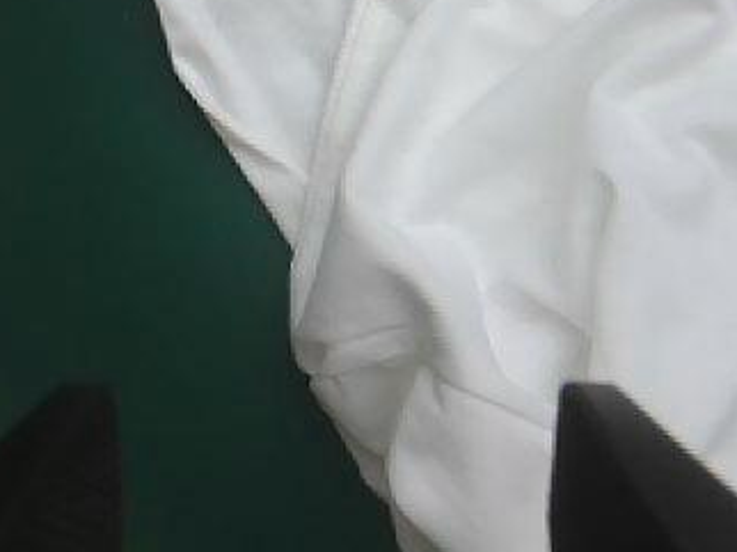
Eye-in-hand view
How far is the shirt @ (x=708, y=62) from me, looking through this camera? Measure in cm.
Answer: The camera sees the shirt @ (x=708, y=62) at a depth of 34.3 cm.
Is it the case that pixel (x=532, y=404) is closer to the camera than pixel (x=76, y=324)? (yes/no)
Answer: yes
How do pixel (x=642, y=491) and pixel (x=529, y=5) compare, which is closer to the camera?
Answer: Looking at pixel (x=642, y=491) and pixel (x=529, y=5), the camera sits closer to pixel (x=642, y=491).
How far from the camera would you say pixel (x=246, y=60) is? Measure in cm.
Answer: The range from the camera to pixel (x=246, y=60) is 35.4 cm.
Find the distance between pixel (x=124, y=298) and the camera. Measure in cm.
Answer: The distance from the camera to pixel (x=124, y=298) comes out to 35.4 cm.
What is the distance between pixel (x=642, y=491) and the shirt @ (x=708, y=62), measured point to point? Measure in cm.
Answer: In the real scene, pixel (x=642, y=491) and the shirt @ (x=708, y=62) are separated by 27.3 cm, point to point.
